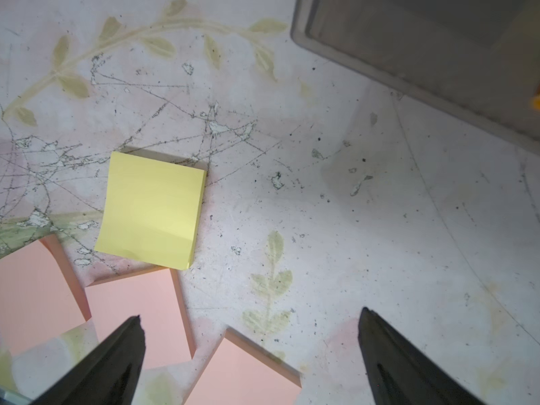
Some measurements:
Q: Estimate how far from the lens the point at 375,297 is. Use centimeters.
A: around 20.0 cm
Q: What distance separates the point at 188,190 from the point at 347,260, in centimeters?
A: around 14.1 cm
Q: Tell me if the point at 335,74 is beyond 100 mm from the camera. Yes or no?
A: yes
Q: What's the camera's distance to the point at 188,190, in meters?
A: around 0.176 m
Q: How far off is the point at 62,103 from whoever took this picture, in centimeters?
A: around 17.4 cm
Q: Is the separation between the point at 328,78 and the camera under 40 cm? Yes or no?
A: yes
